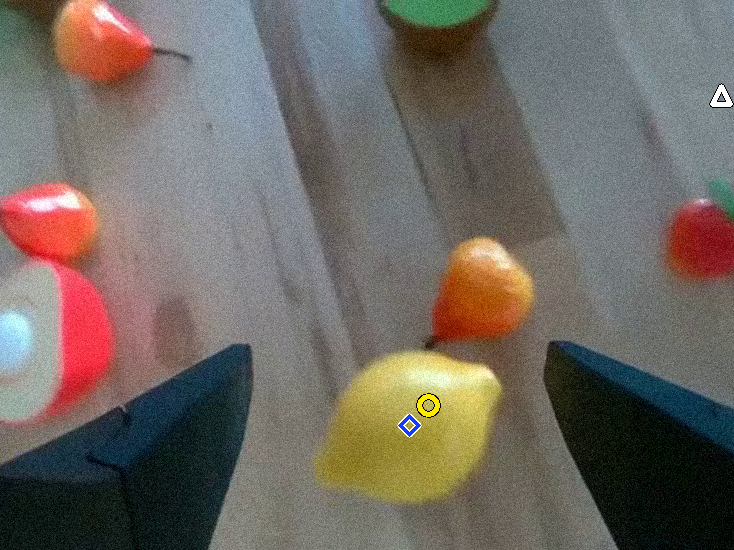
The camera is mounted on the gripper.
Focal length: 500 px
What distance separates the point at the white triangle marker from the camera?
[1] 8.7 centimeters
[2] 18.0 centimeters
[2]
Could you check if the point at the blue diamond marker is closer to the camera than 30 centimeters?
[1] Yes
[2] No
[1]
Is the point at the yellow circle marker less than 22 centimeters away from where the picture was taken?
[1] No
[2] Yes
[2]
